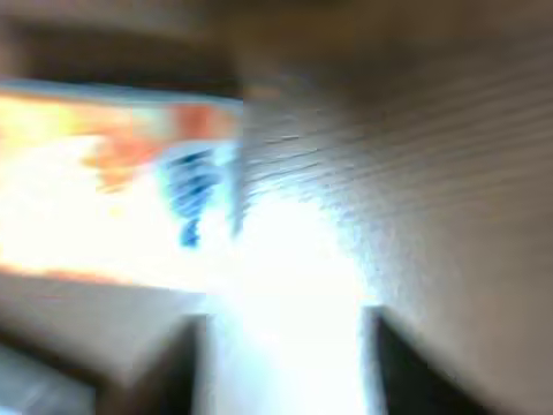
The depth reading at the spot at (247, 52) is 11.0 cm.
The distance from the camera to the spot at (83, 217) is 10.6 cm.
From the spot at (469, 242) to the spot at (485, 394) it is 8.2 cm.
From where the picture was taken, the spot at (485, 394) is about 16.8 cm away.
